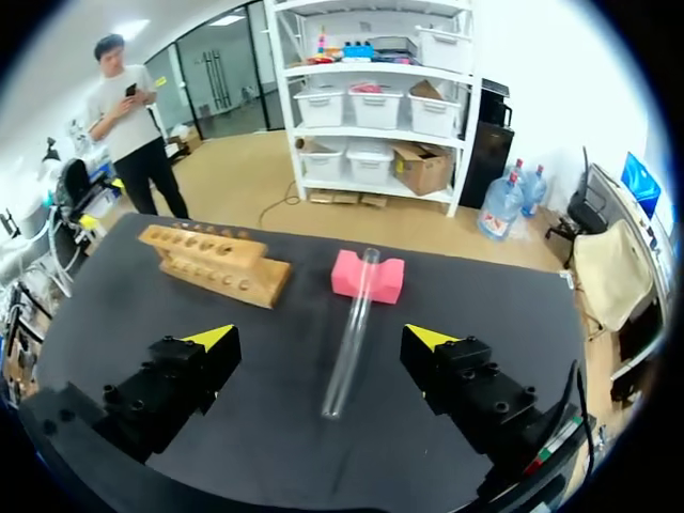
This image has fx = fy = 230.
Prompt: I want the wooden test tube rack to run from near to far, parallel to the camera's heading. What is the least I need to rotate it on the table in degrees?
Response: 75 deg

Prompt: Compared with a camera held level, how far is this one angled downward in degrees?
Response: 49 deg

